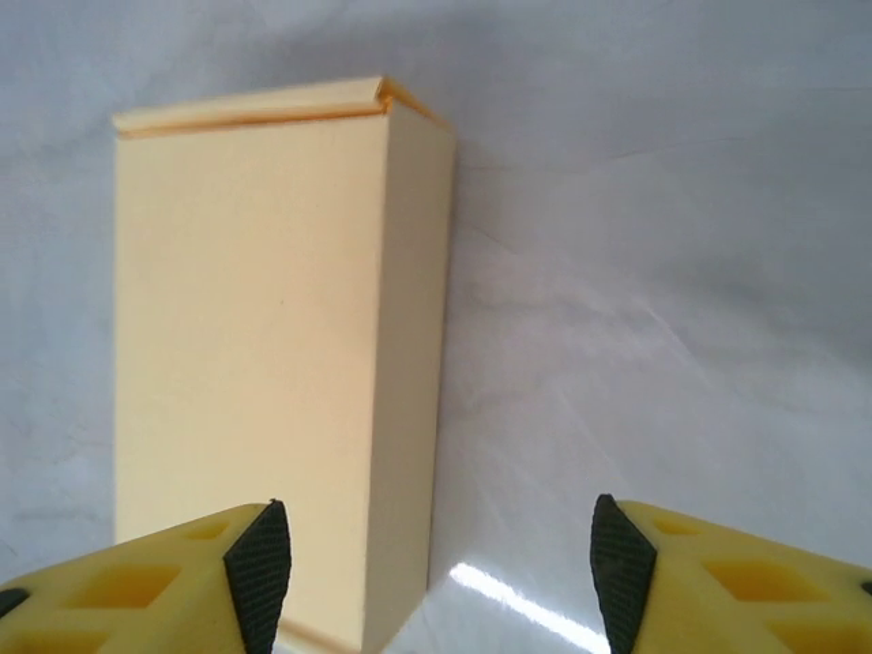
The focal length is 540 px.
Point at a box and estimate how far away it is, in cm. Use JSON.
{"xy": [282, 225], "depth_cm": 14.6}
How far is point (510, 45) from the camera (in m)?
0.157
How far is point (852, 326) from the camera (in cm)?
12.6
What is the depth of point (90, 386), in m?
0.253
